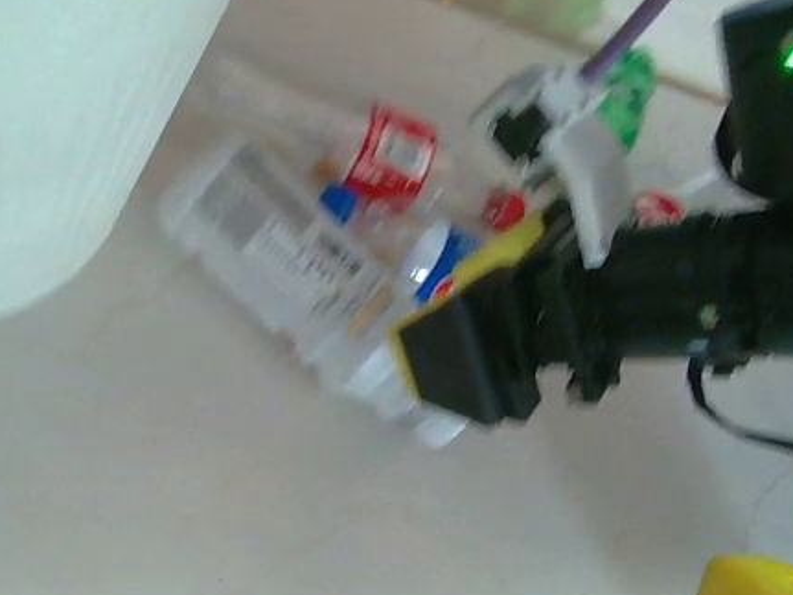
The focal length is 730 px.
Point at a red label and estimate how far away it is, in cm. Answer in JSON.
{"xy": [394, 163], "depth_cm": 43.0}
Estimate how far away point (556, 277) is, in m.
0.265
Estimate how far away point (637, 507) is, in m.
0.478
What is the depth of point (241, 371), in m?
0.394
